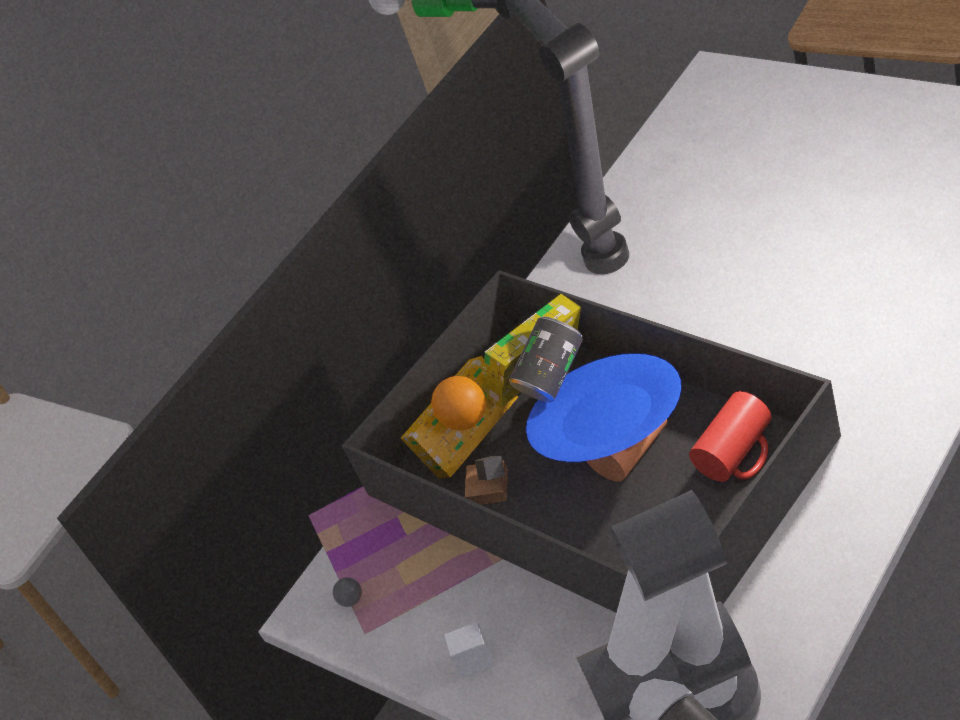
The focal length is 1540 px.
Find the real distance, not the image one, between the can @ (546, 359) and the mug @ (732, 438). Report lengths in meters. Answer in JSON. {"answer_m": 0.30}
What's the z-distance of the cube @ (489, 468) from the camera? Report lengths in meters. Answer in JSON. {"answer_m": 2.26}
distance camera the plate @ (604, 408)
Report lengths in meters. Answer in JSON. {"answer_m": 2.26}
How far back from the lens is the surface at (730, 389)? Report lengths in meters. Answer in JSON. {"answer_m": 2.28}
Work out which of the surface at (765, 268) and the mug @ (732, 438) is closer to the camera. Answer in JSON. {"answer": "mug @ (732, 438)"}
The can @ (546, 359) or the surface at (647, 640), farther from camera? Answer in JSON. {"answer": "can @ (546, 359)"}
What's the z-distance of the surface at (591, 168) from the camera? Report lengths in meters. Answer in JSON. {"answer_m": 2.40}
